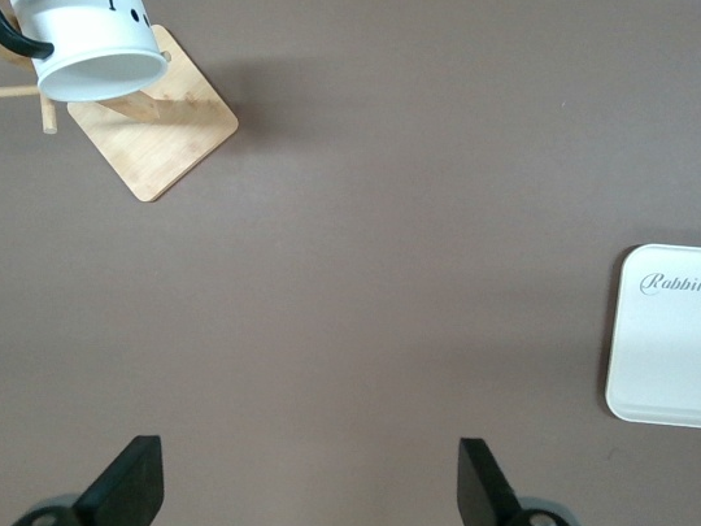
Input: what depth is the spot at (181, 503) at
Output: 66.3 cm
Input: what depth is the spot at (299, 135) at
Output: 62.4 cm
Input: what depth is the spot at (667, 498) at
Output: 63.8 cm
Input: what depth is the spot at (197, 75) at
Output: 61.5 cm
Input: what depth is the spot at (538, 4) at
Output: 60.2 cm
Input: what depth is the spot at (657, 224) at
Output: 61.5 cm
